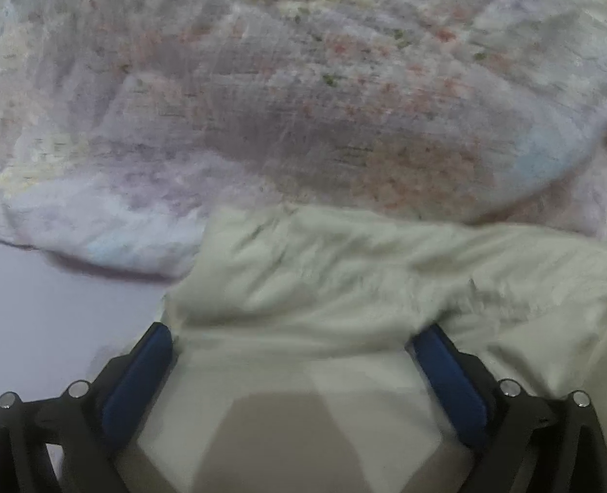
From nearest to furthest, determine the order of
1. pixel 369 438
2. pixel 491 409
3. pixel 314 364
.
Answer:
pixel 491 409 < pixel 369 438 < pixel 314 364

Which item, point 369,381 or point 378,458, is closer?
point 378,458

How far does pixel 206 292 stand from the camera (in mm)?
104

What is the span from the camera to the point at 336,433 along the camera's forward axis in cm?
8.5

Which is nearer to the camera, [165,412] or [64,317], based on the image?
[165,412]

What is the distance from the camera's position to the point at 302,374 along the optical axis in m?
0.102

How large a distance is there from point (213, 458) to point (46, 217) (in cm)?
13.4

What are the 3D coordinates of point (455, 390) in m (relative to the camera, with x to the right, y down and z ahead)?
(0.049, 0.046, 0.078)

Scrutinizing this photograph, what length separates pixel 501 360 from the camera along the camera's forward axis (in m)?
0.095

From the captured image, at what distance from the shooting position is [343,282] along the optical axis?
10.9 cm

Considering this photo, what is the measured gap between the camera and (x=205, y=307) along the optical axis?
10.6 cm

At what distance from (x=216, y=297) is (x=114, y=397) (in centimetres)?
5.2

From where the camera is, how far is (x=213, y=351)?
0.106 metres

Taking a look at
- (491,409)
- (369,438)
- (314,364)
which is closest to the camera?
(491,409)

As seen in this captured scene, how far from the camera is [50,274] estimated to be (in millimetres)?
129

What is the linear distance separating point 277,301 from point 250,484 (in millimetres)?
65

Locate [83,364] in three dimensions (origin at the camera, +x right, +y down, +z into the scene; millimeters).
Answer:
(-104, 57, 105)

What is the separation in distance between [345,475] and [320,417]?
23 millimetres

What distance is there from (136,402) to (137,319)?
56mm

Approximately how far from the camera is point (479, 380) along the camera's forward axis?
72 mm

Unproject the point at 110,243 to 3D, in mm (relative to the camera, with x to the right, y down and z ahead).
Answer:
(-87, -2, 114)

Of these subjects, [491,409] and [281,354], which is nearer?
[491,409]

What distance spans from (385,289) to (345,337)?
0.92 inches
